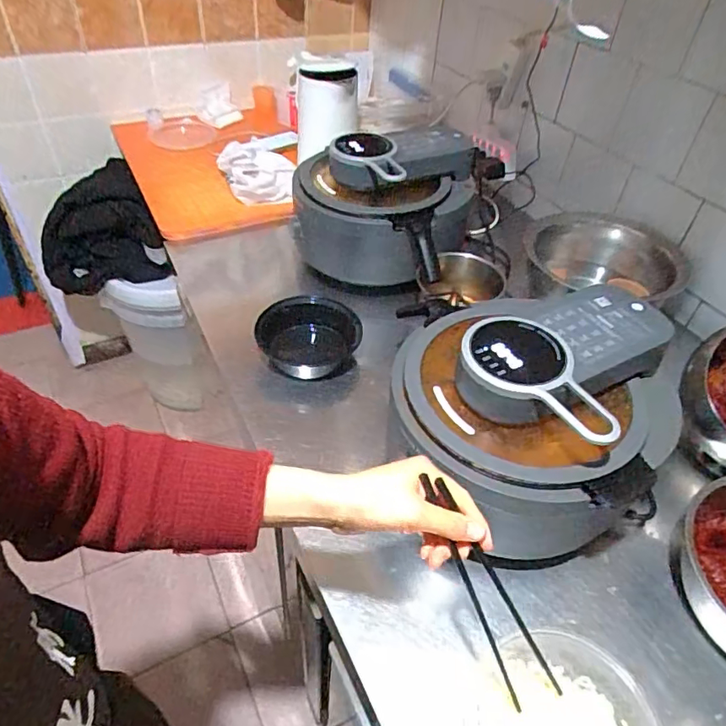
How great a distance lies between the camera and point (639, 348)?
0.594m

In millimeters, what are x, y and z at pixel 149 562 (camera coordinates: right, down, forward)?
(-569, 533, 1423)

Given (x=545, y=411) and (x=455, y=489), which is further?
(x=545, y=411)

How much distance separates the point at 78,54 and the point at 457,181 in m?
0.989

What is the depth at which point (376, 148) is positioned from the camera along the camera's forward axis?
94.3 centimetres

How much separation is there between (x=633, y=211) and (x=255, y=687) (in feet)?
4.369

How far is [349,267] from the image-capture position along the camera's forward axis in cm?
97.3

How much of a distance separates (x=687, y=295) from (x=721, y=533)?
0.464m

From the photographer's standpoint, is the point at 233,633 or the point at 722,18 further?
the point at 233,633

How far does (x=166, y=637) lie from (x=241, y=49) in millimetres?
1500

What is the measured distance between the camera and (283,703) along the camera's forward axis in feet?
4.064

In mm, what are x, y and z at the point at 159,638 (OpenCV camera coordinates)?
(-506, 687, 1330)

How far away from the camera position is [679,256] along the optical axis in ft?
3.174

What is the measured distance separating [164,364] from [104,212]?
47.0 centimetres

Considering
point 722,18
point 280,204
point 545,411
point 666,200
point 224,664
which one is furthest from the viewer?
point 224,664

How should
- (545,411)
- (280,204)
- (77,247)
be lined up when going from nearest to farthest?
(545,411)
(280,204)
(77,247)

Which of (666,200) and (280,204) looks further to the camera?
(280,204)

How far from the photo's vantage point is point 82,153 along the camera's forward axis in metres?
1.372

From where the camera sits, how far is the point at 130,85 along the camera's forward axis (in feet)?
4.375

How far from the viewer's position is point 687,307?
0.971 meters

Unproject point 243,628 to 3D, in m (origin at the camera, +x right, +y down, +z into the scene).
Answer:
(-0.304, 0.676, 1.358)

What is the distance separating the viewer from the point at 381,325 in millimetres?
1016

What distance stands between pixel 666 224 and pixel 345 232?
580mm
